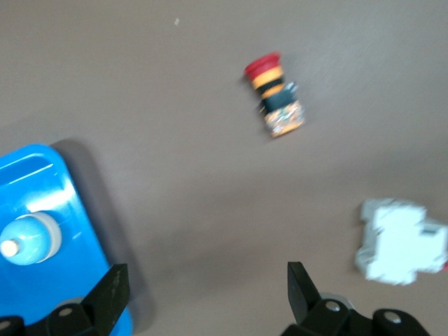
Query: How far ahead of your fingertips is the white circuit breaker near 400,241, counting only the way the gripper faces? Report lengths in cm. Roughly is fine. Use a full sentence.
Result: Looking down the gripper's axis, the fingertips are behind the white circuit breaker near 400,241 by 9 cm.
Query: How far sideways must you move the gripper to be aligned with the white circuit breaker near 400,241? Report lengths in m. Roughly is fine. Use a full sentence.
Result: Centering the tool tip on the white circuit breaker near 400,241 calls for a sideways translation of 0.18 m right.
